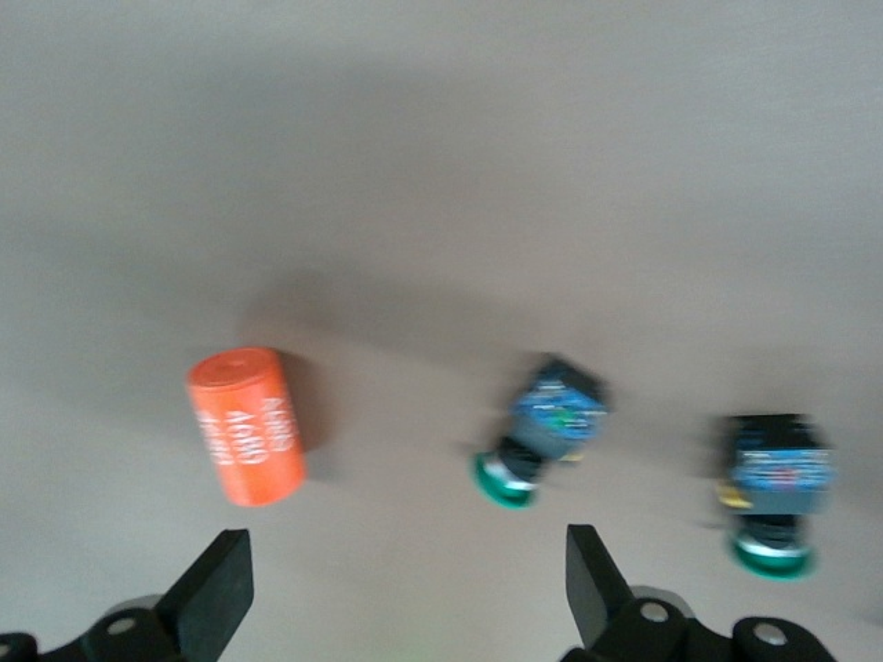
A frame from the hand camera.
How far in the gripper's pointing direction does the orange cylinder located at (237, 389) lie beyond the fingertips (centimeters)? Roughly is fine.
11
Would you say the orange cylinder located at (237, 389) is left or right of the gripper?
left
